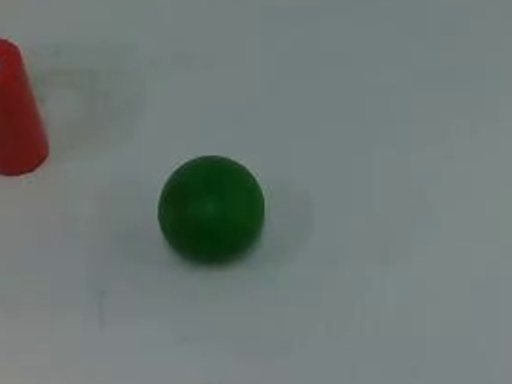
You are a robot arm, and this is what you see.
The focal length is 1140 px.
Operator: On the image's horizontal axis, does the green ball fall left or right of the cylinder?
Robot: right
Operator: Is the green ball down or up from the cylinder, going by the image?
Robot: down
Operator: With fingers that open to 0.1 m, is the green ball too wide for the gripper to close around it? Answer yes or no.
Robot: no
